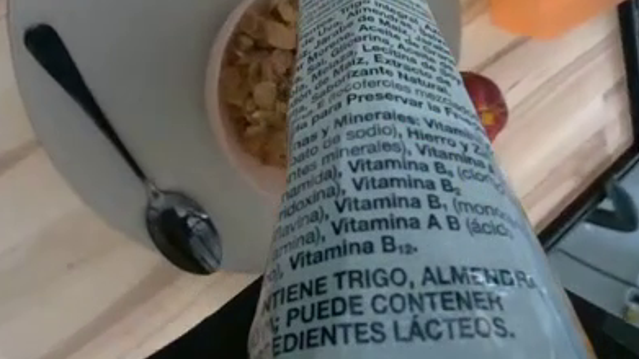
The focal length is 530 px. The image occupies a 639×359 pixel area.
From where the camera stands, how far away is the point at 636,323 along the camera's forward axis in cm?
283.0

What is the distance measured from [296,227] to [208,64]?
1.034 ft

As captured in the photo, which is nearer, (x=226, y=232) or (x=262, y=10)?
(x=262, y=10)

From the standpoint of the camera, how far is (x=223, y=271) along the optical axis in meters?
0.444

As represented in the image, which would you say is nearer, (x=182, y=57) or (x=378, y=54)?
(x=378, y=54)

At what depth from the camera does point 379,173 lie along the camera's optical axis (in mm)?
61

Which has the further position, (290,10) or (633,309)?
(633,309)

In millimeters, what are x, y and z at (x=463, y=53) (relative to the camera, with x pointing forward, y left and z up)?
(525, -146, 128)

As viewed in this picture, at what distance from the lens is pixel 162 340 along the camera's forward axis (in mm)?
429

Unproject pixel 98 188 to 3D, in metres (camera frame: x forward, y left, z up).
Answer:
(0.375, 0.153, -0.006)

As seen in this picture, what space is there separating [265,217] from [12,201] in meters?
0.184

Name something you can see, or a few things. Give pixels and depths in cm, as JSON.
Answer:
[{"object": "metal spoon", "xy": [116, 147], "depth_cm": 37.2}]

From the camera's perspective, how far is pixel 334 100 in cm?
7.2

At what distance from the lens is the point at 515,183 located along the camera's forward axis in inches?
24.22

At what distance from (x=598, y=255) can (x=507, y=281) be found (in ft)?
9.133

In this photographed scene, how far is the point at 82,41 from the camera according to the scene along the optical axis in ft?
1.147

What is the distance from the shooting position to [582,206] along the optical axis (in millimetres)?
681
